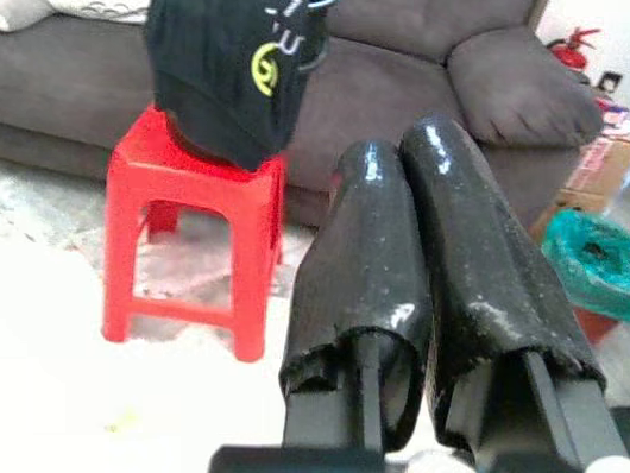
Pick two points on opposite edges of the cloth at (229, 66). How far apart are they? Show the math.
Real size ≈ 19.7 cm
Edges: (152, 63), (297, 69)
Size in the image = √((297 - 152)² + (69 - 63)²) = 145 px
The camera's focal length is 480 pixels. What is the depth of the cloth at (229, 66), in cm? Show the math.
Distance from the camera = focal length · real size / size in the image = 480 · 19.7 / 145 = 65.2 cm
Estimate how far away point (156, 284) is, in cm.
112.4
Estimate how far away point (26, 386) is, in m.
0.889
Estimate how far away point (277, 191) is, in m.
0.937
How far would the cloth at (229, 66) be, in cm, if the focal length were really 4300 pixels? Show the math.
Distance from the camera = focal length · real size / size in the image = 4300 · 19.7 / 145 = 584.2 cm
